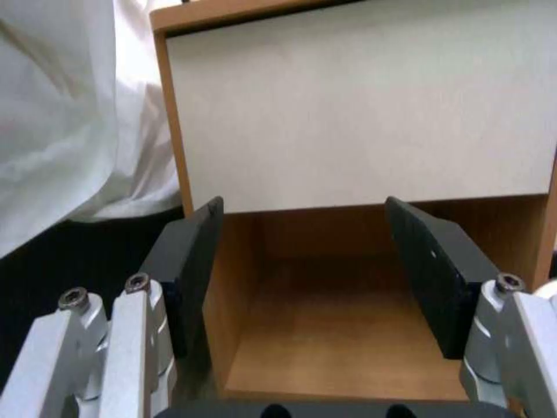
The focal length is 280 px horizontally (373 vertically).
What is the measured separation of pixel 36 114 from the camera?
16.0 cm

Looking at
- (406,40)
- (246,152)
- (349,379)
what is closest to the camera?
(406,40)

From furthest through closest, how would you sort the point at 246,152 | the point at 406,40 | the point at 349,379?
1. the point at 349,379
2. the point at 246,152
3. the point at 406,40

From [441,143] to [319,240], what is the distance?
1.291 feet

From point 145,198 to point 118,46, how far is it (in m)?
0.14

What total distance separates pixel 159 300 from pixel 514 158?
316mm

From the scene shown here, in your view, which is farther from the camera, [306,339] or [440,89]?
[306,339]

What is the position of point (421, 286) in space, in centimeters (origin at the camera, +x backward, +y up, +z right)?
(-11.5, -2.4, 5.8)

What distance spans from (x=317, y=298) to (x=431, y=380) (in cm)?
21.3

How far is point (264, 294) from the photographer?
57.1 centimetres

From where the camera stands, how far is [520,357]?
0.07 metres

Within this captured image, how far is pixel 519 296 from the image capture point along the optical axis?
0.08 meters

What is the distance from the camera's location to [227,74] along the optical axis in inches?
10.91

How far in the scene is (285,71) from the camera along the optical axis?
10.51 inches

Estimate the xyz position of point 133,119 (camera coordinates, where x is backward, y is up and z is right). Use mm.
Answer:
(-324, 76, -167)

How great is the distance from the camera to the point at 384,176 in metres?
0.29

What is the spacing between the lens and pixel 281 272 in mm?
624

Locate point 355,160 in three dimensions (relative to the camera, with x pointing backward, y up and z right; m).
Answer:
(-0.285, 0.036, 0.078)

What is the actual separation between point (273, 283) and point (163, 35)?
417mm

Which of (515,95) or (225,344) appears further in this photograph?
(225,344)

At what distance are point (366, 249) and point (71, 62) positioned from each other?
584mm

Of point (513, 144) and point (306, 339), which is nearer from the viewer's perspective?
point (513, 144)

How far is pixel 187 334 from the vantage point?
99mm
